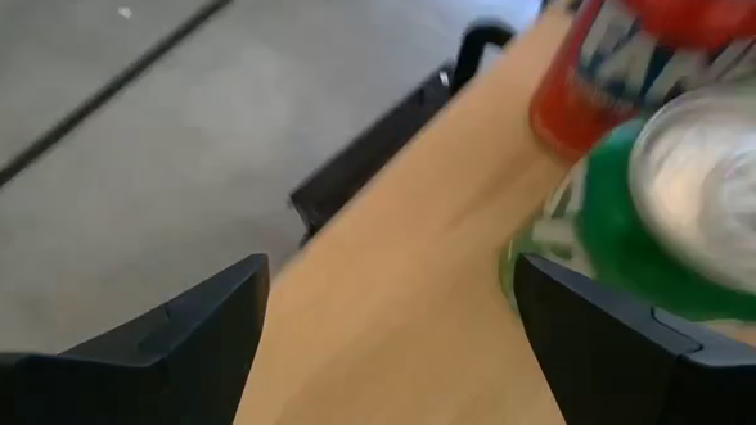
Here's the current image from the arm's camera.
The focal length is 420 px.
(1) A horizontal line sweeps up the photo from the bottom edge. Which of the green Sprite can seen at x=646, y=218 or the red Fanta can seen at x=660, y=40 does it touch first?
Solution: the green Sprite can
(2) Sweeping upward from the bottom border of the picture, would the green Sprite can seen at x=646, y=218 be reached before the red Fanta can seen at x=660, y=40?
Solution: yes
